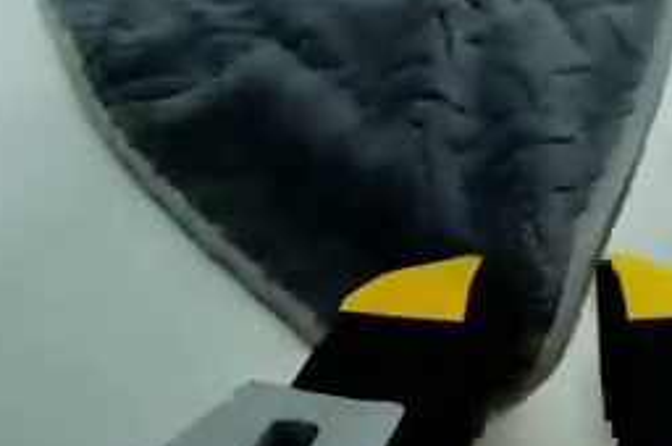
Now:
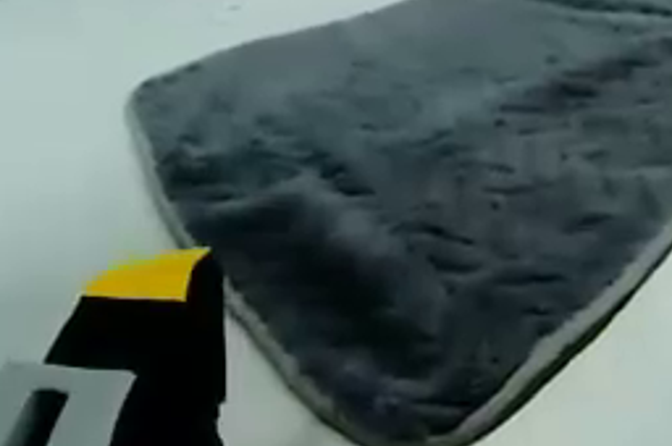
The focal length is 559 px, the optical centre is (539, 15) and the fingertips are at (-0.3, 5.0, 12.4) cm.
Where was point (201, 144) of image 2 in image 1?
[133, 28]
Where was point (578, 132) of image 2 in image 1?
out of view
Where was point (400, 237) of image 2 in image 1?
[393, 116]
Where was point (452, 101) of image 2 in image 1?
out of view
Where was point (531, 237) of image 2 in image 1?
[518, 95]
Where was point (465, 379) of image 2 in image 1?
[522, 290]
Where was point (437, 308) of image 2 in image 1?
[461, 203]
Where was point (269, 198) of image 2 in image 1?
[227, 87]
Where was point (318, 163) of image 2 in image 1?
[275, 34]
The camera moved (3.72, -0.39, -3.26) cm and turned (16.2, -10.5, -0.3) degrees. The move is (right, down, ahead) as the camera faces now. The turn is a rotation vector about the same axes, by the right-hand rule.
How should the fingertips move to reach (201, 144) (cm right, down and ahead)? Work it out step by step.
Same point in image 1: (133, 28)
Lens distortion: too large to triangulate
Depth: about 24.8 cm
Right of the camera: about -17.7 cm
Down from the camera: about 6.8 cm
Offset = (right, down, depth) - fingertips = (-17.7, 6.8, 24.8) - (-0.3, 5.0, 12.4) = (-17.4, 1.8, 12.4) cm
If I closed now, would that point be between the fingertips? no
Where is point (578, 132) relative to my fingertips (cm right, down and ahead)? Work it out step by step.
Same point in image 1: out of view, so can't triangulate
Depth: about 26.8 cm
Right of the camera = (x - centre x) * depth / focal length = (578 - 539) * 26.8 / 559 = 1.9 cm
Down from the camera = (y - centre y) * depth / focal length = (132 - 15) * 26.8 / 559 = 5.6 cm
Offset = (right, down, depth) - fingertips = (1.9, 5.6, 26.8) - (-0.3, 5.0, 12.4) = (2.2, 0.6, 14.4) cm
If I closed now, would that point be between the fingertips? no
